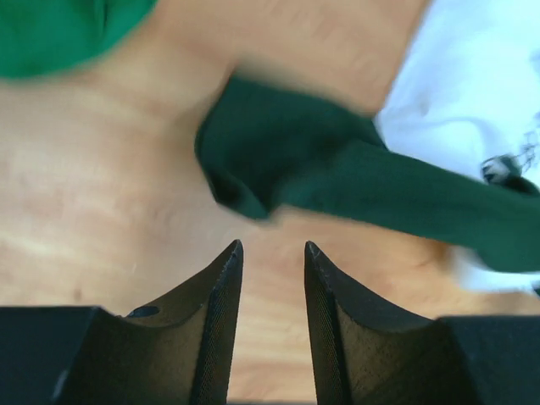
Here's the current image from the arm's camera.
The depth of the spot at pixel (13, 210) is 22.9 centimetres.
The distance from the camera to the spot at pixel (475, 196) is 33.8 centimetres.
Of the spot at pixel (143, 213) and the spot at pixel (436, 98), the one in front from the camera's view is the spot at pixel (143, 213).
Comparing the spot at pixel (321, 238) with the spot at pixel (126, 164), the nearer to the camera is the spot at pixel (126, 164).
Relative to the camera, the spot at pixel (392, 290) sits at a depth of 40.5 centimetres.
